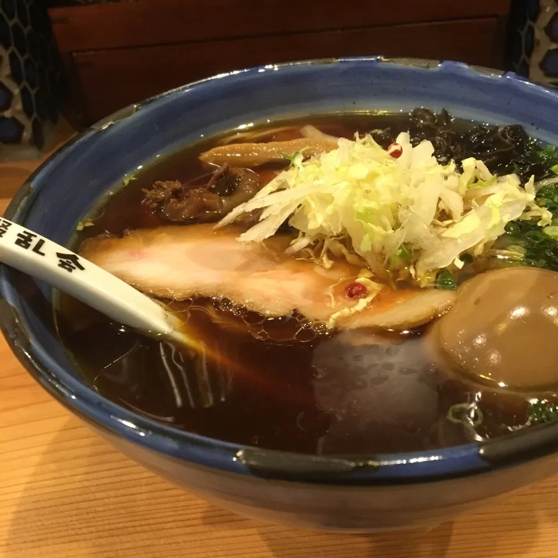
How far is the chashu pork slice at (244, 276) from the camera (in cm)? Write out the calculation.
Endpoints: (87, 243), (450, 306)
Physical size: about 11.9 cm
Size in the image = sqrt((450 - 87)^2 + (306 - 243)^2) = 368 px
Focal length: about 760 px
Distance = focal length * physical size / size in the image = 760 * 11.9 / 368 = 24.6 cm
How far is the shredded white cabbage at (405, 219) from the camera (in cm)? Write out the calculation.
Endpoints: (217, 225), (552, 215)
Physical size: about 10.5 cm
Size in the image = sqrt((552 - 217)^2 + (225 - 215)^2) = 335 px
Distance = focal length * physical size / size in the image = 760 * 10.5 / 335 = 23.8 cm
